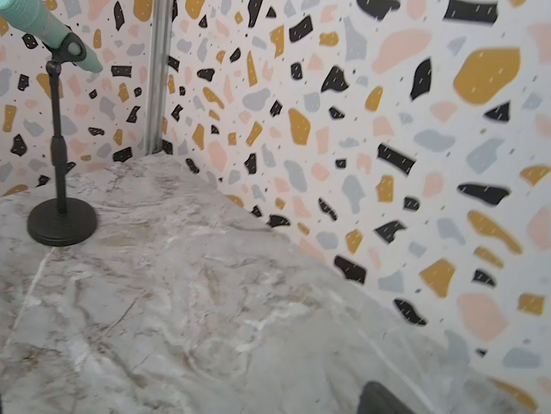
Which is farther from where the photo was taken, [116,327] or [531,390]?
[531,390]

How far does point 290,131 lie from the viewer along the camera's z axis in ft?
2.20

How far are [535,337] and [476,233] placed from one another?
0.13m

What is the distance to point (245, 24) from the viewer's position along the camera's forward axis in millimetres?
656

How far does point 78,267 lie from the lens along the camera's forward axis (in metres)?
0.50

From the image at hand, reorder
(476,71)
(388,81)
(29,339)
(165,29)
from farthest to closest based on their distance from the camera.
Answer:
(165,29) > (388,81) > (476,71) > (29,339)

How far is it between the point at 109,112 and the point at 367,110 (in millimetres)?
531

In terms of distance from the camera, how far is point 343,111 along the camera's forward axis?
1.998ft

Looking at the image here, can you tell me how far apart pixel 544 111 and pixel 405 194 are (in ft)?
0.56

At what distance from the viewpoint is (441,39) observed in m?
0.52

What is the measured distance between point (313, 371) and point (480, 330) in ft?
0.81

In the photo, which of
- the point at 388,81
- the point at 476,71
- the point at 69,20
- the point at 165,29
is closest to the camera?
the point at 476,71

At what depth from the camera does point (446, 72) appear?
20.65 inches

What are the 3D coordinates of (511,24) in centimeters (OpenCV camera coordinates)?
(24.9, -19.0, 47.8)

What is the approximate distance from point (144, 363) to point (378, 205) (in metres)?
0.41

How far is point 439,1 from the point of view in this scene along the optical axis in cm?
50.5

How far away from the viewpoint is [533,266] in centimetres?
53.7

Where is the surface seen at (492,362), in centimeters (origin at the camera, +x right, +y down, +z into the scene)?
(27.7, 19.5, 59.6)

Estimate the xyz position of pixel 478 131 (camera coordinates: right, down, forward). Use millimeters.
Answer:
(236, -89, 525)

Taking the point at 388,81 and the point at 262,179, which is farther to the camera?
the point at 262,179

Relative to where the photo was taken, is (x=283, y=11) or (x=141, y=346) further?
(x=283, y=11)

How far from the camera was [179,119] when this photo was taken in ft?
2.72

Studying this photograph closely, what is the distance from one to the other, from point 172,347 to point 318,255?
1.113 ft
